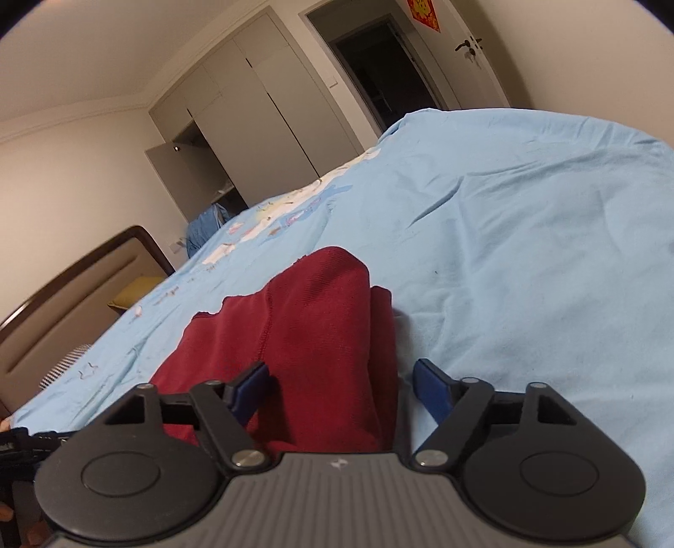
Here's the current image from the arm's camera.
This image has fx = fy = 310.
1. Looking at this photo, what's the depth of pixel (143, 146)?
2.52 m
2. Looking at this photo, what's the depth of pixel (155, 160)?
2.64 m
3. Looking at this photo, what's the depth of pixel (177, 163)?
2.91 m
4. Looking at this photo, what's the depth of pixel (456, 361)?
0.14 m
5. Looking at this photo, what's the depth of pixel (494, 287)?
0.16 m
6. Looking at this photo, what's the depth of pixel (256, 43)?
2.17 m
